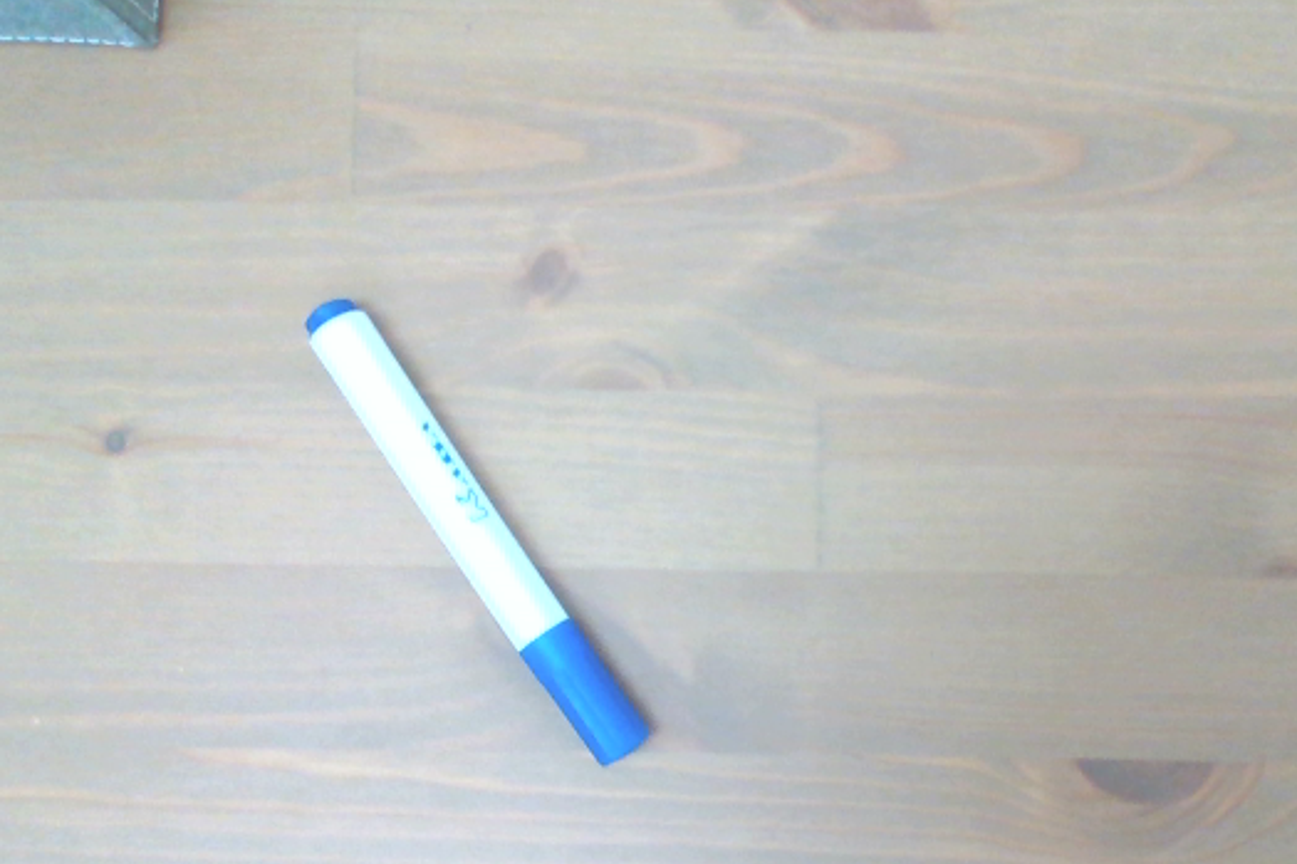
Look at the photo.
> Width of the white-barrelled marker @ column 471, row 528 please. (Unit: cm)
1.5
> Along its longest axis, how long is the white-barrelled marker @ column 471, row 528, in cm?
13.2
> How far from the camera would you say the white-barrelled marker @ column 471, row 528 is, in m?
0.363
